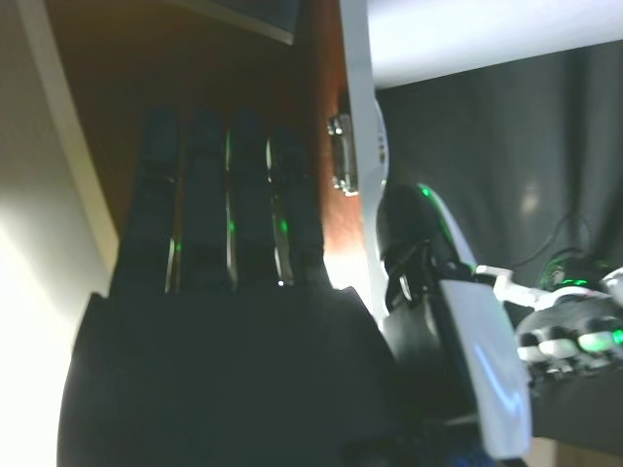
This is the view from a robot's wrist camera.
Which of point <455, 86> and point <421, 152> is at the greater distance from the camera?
Point <421, 152> is the farther one.
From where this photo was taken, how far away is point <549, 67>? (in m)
That's 0.59 metres.
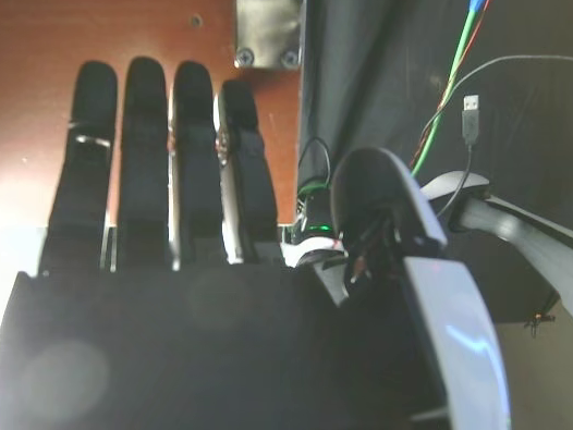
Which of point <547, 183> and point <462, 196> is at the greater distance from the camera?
Point <547, 183> is the farther one.
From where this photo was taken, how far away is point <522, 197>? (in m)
That's 0.87 metres.
